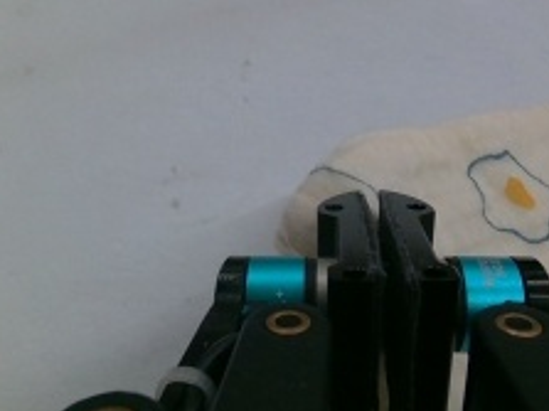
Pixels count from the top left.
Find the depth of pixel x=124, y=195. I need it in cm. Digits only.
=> 15.5
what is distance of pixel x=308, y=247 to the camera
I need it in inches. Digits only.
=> 5.3
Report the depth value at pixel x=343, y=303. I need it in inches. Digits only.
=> 3.1
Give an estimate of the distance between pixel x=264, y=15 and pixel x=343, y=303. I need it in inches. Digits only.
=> 6.1
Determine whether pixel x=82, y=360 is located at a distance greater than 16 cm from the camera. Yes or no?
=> No
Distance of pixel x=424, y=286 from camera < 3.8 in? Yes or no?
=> Yes
